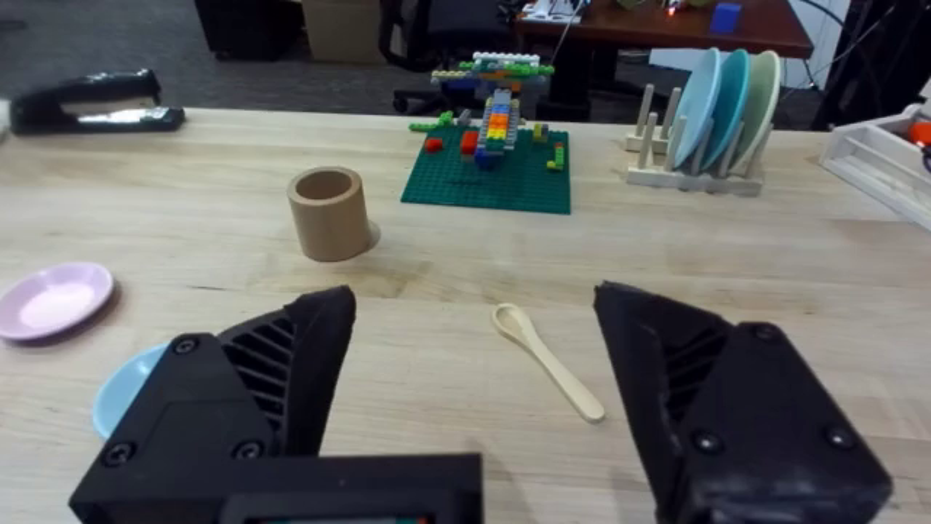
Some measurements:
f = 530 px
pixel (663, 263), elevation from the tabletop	0.0 centimetres.
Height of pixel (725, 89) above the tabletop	9.7 centimetres.
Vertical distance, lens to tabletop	28.7 centimetres.
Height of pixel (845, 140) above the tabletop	2.7 centimetres.
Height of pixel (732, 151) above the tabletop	5.1 centimetres.
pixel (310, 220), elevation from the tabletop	4.3 centimetres.
